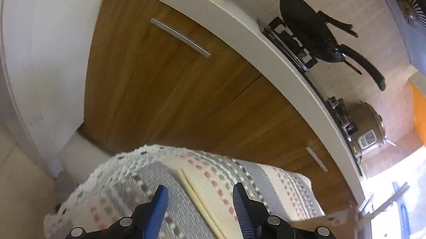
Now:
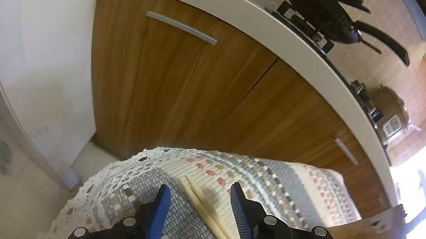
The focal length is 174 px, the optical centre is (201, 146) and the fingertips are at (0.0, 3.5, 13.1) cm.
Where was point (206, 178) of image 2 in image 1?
[196, 171]
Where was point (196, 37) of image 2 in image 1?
[191, 48]
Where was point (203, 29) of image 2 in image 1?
[199, 42]
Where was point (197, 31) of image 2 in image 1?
[193, 43]
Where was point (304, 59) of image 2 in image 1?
[284, 78]
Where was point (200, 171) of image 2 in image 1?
[191, 166]
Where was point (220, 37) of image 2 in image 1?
[213, 50]
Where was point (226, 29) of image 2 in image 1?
[219, 44]
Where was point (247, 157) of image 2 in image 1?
[226, 157]
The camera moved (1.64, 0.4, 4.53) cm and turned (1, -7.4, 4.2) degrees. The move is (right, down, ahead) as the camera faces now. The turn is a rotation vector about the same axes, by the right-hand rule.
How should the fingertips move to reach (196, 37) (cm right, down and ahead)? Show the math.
Same point in image 1: (191, 48)
Lens distortion: too large to triangulate
Depth ≈ 26.5 cm
Right of the camera ≈ -0.9 cm
Down from the camera ≈ -19.5 cm
Offset = (right, down, depth) − fingertips = (-0.9, -19.5, 26.5) − (0.0, 3.5, 13.1) = (-0.9, -23.0, 13.4) cm
Between the fingers? no
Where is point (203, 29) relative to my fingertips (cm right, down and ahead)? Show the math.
Same point in image 1: (199, 42)
Lens distortion: too large to triangulate
Depth ≈ 25.0 cm
Right of the camera ≈ 0.3 cm
Down from the camera ≈ -20.2 cm
Offset = (right, down, depth) − fingertips = (0.3, -20.2, 25.0) − (0.0, 3.5, 13.1) = (0.3, -23.7, 11.9) cm
Between the fingers? no
